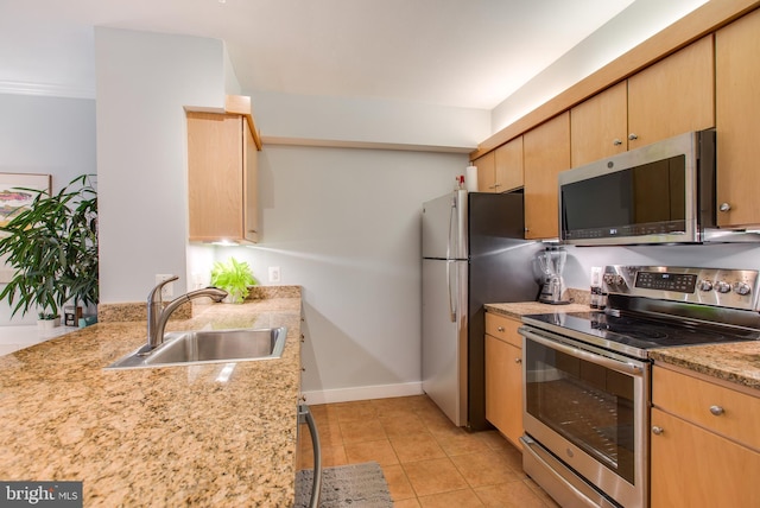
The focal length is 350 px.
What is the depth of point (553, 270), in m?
2.33
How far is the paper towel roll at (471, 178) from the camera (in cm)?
287.7
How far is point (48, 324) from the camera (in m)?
2.18
